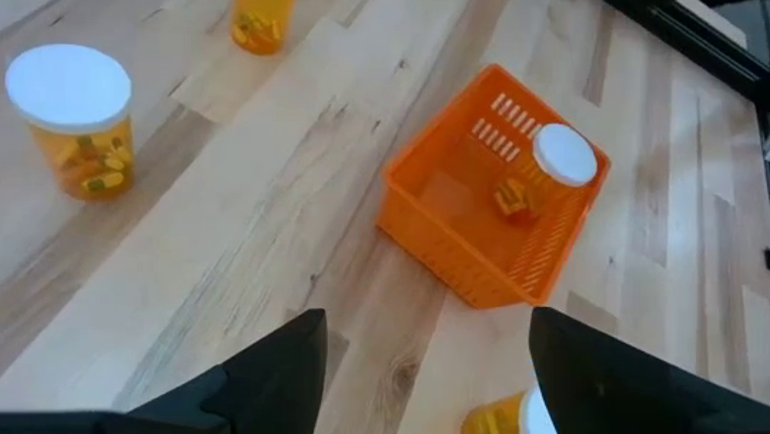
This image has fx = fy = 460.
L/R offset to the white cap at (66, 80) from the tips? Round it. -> 15 centimetres to the left, approximately.
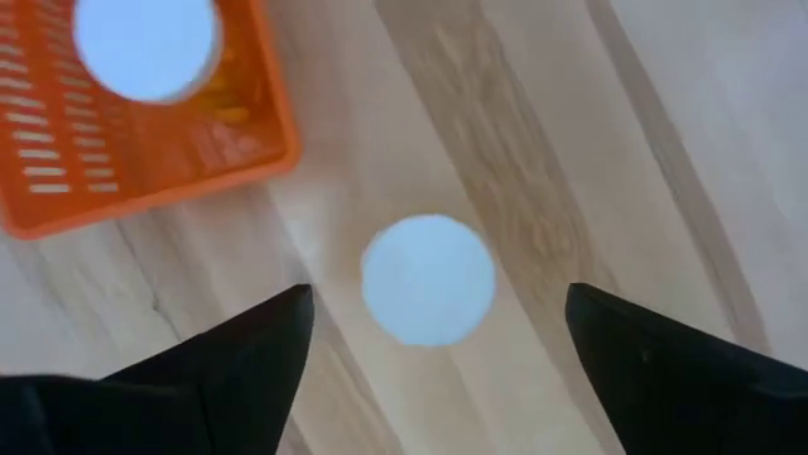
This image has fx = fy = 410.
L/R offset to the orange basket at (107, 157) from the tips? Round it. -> 15 centimetres to the left, approximately.
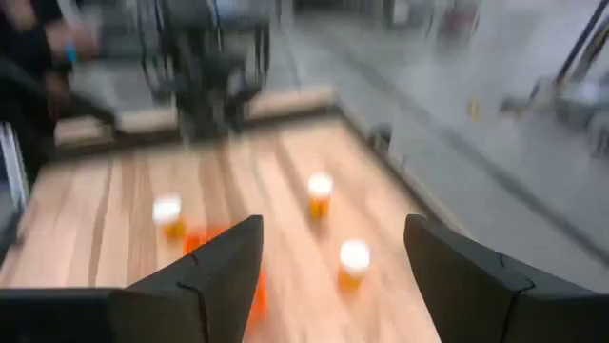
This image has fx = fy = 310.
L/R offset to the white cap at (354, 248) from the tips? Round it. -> 6 centimetres to the right, approximately.
